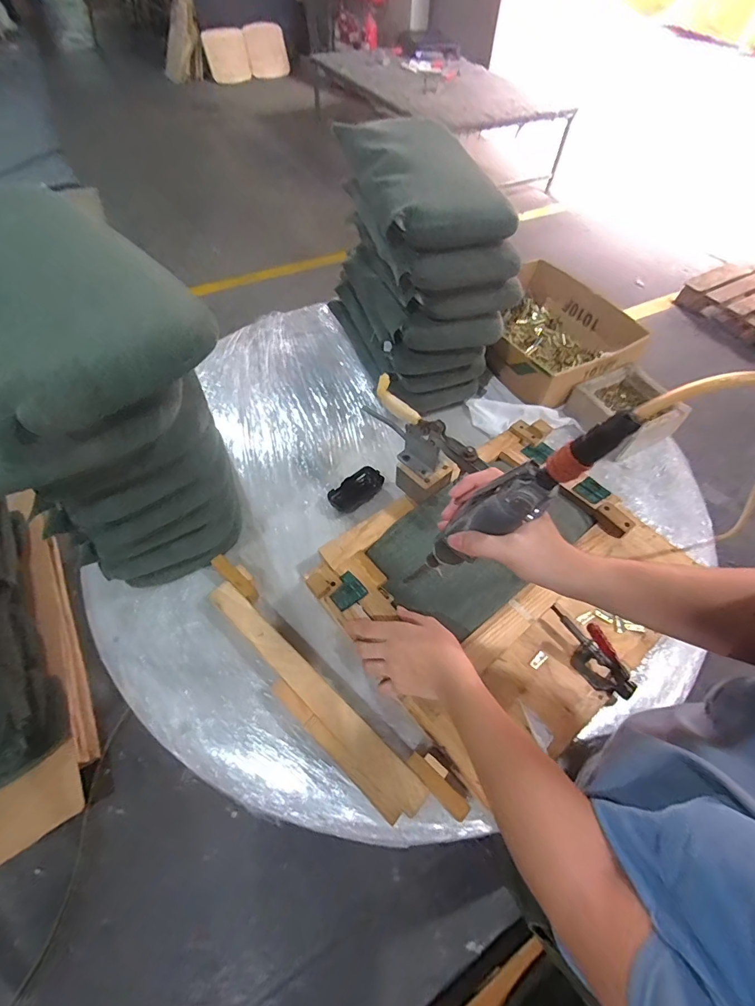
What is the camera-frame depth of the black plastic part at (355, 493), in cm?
79.9
